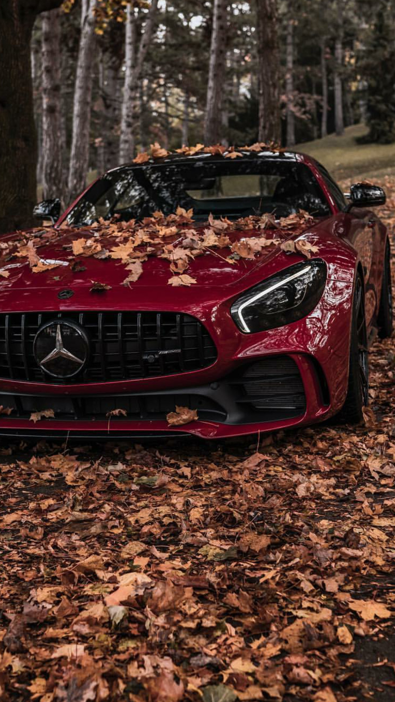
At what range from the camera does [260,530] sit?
292 cm

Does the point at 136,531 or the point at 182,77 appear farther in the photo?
the point at 182,77

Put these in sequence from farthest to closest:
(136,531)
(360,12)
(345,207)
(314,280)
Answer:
1. (360,12)
2. (345,207)
3. (314,280)
4. (136,531)

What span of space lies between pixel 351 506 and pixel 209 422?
0.76 metres

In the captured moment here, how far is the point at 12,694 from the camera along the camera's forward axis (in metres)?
1.97

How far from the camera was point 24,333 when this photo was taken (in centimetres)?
356

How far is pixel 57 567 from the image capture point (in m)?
2.67

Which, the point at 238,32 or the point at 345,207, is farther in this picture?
the point at 238,32

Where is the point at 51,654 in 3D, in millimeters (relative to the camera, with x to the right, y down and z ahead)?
(-415, 861, 2121)

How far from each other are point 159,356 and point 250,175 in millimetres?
2297

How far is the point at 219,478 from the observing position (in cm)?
350

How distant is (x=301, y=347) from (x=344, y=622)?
144 centimetres

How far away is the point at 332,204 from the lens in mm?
4984

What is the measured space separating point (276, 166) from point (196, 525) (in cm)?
308

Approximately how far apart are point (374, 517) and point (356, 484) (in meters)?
0.38

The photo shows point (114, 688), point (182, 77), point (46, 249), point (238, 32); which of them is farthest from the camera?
point (238, 32)

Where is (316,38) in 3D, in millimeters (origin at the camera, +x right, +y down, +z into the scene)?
(6751, -17795, 42531)

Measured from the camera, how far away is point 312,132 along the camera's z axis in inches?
1674

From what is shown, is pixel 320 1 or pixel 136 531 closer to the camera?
pixel 136 531

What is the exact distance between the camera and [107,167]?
32.2 m

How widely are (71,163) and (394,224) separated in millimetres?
7555

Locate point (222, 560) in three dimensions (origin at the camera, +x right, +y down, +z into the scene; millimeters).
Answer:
(90, 756, 2691)

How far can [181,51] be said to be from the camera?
3019cm
